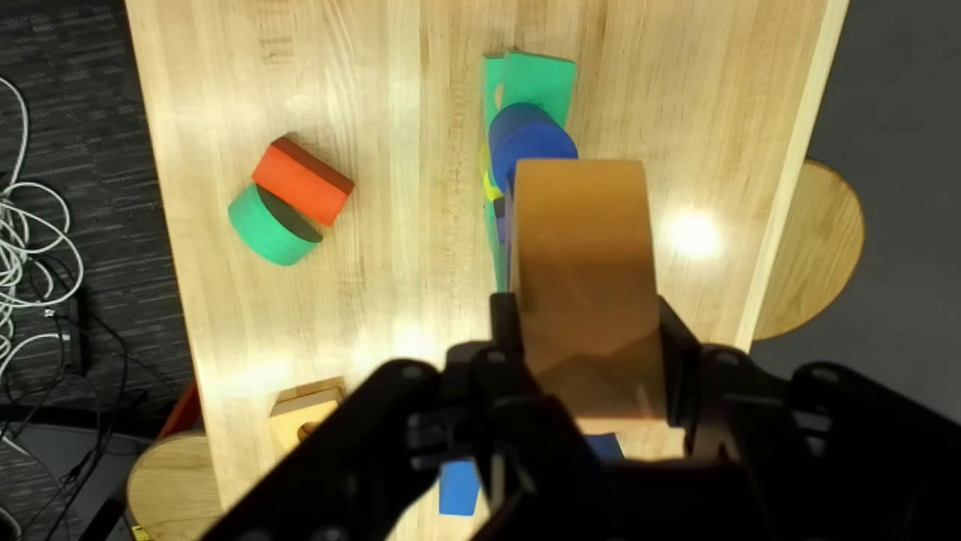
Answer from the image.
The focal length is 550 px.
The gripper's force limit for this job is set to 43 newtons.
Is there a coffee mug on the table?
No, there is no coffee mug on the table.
In this image, is the object seen at (588, 277) narrower than 0.02 m?
no
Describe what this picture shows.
A black gripper is over a light wooden table with colorful blocks on it, with stools beside the table and tangled cables on the floor to the left.
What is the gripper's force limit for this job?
The force limit is 43 newtons.
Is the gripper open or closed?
The gripper is partly open, with its fingers on either side of an orange-brown block.
